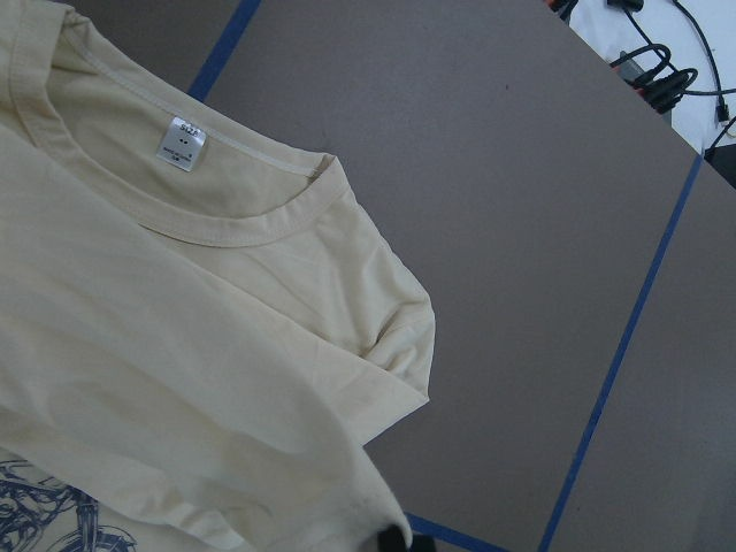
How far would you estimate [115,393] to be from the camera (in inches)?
9.03

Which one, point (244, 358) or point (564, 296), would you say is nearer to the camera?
point (244, 358)

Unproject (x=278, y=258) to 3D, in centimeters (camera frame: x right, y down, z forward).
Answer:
(-5.7, -1.3, 33.9)

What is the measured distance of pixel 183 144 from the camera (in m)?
0.313

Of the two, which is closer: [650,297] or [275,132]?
[275,132]

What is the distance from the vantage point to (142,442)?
229mm

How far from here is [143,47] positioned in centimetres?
30.5

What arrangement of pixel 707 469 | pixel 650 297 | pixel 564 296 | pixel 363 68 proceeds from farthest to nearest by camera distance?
pixel 707 469 → pixel 650 297 → pixel 564 296 → pixel 363 68

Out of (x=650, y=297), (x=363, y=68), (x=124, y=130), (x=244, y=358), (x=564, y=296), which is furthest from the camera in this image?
(x=650, y=297)

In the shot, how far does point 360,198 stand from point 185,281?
0.168 meters

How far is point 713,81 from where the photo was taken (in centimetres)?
65.5

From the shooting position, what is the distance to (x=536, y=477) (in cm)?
43.6

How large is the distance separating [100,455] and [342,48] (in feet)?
0.947

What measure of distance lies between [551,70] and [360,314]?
254 millimetres

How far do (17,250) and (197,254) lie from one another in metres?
0.105

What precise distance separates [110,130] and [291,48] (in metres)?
0.122

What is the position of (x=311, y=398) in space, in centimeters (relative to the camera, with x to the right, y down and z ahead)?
(-2.2, 4.6, 20.7)

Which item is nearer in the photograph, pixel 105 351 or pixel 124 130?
pixel 105 351

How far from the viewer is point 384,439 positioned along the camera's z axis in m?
0.378

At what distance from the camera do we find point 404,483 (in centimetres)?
38.4

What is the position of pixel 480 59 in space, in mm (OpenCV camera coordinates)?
(84, -165, 401)

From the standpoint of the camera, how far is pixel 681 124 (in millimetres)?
627

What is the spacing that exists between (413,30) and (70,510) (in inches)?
14.59
